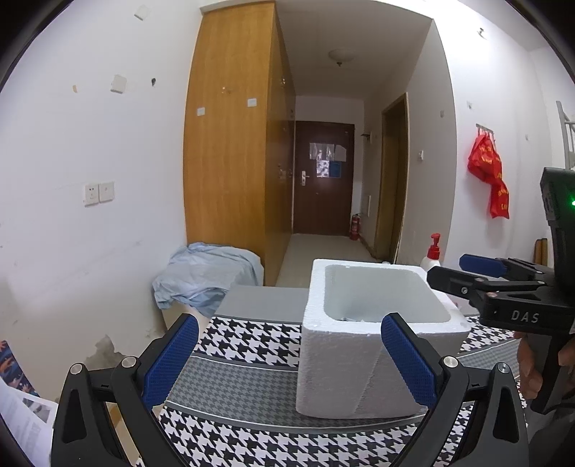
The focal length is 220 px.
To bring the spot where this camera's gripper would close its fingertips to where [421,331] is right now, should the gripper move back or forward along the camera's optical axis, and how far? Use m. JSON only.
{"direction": "forward", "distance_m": 0.036}

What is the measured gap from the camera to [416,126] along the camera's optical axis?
5.078 ft

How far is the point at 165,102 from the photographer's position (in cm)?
96.1

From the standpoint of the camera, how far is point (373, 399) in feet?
0.66

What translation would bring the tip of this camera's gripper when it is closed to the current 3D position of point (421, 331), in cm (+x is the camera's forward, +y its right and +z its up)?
(3.7, 12.2, -4.0)

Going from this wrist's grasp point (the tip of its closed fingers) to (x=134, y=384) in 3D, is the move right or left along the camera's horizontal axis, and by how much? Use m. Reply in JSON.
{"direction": "left", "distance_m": 0.054}

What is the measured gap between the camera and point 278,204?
6.704 ft

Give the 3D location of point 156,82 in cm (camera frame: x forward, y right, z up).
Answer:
(81.3, -75.5, 95.2)

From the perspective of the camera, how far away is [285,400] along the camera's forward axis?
0.852 ft

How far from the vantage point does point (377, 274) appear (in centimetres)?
31.7

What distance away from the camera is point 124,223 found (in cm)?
84.4

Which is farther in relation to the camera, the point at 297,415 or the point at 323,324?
the point at 297,415

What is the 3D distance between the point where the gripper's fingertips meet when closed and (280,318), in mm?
348

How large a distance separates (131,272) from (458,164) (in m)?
2.04

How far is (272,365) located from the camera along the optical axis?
32.7cm

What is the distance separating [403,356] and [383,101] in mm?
3207

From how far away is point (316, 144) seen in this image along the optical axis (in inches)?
138.63

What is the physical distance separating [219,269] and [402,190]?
1.97 metres

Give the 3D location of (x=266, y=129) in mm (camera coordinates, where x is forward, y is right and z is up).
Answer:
(1242, -140, 758)

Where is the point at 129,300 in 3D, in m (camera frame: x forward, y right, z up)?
(0.888, -0.810, -0.261)

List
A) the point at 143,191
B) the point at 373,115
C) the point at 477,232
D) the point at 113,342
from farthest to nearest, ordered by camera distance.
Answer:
the point at 373,115, the point at 477,232, the point at 143,191, the point at 113,342

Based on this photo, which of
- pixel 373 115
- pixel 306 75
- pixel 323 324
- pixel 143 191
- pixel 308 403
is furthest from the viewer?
pixel 373 115

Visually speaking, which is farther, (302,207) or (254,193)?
(302,207)

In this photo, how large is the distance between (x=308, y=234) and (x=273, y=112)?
2.77 meters

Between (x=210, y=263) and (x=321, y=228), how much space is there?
2938mm

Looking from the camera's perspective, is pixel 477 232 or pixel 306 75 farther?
pixel 306 75

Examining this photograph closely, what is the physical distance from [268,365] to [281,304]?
195 mm
